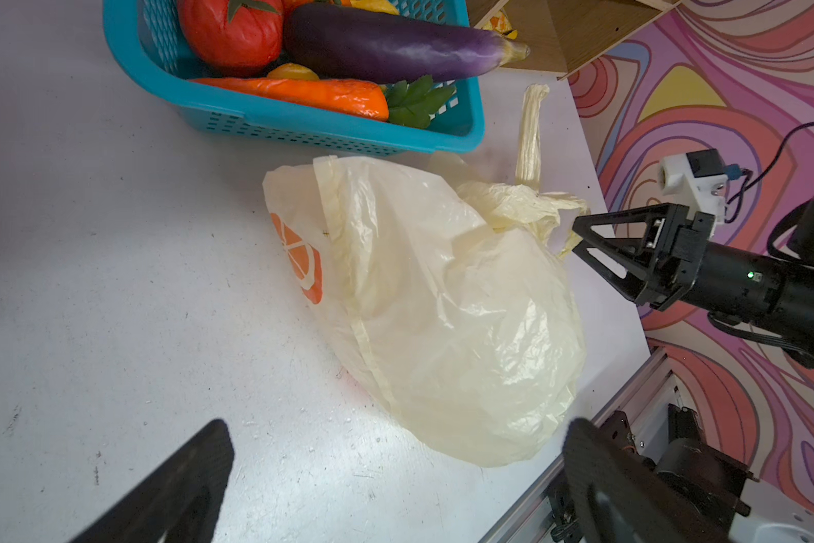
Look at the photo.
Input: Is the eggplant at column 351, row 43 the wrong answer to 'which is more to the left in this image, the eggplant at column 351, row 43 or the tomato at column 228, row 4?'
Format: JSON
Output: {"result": "yes"}
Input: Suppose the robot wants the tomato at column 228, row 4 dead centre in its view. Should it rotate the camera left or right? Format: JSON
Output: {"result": "left"}
